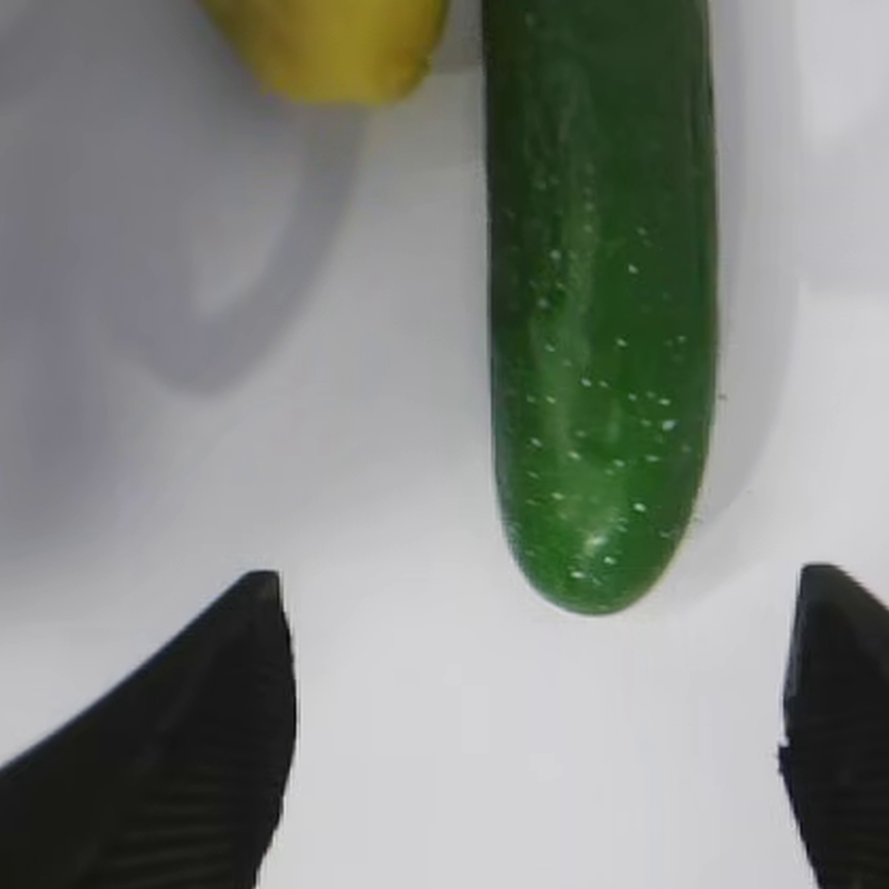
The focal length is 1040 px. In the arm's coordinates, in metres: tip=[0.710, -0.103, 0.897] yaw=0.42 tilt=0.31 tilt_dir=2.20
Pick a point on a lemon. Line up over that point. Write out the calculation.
Lemon: pixel (324, 13)
Spot straight below the gripper: (551, 507)
Offset right in the picture ≈ -0.040 m
Offset up in the picture ≈ 0.089 m
Picture right, in the arm's axes = (cos(yaw), sin(yaw)) = (cos(0.42), sin(0.42)) = (0.913, 0.408)
Picture up, in the arm's axes = (-sin(yaw), cos(yaw)) = (-0.408, 0.913)
Move = offset right × picture right + offset up × picture up = -0.040 × (0.913, 0.408) + 0.089 × (-0.408, 0.913) = (-0.073, 0.065) m
New position = tip + move = (0.710, -0.103) + (-0.073, 0.065) = (0.637, -0.038) m
Length of the move = √((-0.073)² + 0.065²) = 0.098 m
Lined up already (within 0.02 m)? 0.098 ≥ 0.02, so no
